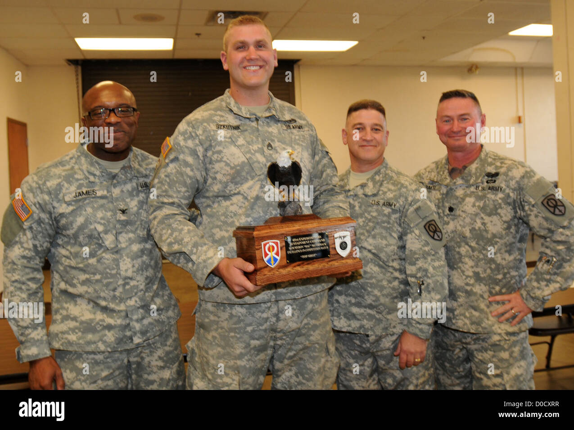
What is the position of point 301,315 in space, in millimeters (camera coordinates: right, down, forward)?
(51, 357, 1664)

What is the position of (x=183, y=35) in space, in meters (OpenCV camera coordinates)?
(-1.41, -2.46, 6.46)

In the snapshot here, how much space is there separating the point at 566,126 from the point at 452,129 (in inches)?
122

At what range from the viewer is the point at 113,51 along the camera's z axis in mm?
7085

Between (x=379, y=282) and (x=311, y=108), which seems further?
(x=311, y=108)

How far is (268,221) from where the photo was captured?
1.56m

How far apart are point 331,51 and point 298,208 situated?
6637 mm

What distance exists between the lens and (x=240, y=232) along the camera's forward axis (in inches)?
59.0

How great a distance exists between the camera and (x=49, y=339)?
180 cm

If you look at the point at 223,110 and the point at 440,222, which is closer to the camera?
the point at 223,110

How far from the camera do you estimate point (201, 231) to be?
1.65 metres

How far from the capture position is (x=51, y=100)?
25.6 ft

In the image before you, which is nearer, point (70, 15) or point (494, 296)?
point (494, 296)

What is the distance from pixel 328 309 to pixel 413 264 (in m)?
0.41

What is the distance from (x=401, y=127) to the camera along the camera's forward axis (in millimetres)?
9225

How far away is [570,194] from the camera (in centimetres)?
457

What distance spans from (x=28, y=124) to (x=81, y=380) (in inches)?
285

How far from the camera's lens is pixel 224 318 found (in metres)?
1.63

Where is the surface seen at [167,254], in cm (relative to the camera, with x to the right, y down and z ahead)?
(-39, 13, 153)

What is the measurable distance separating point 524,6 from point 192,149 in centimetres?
595

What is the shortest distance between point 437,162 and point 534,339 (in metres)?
2.86
